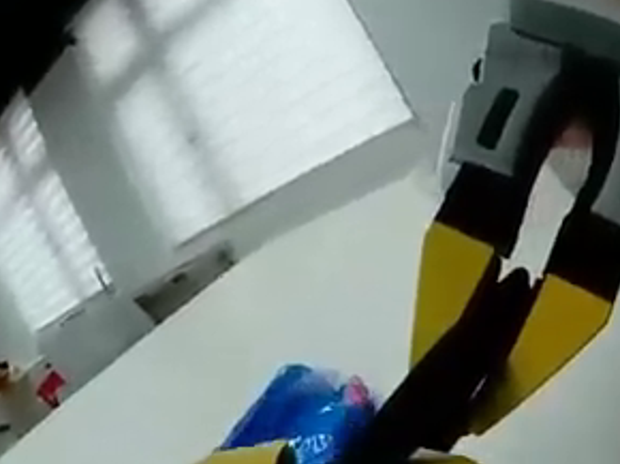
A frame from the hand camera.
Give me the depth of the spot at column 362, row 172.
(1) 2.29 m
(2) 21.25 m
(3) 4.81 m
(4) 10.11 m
(1) 2.29 m
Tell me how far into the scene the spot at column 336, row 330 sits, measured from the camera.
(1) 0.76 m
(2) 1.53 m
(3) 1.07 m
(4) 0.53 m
(4) 0.53 m
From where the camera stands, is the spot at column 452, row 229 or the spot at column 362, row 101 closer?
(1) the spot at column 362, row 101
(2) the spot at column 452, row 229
(2) the spot at column 452, row 229
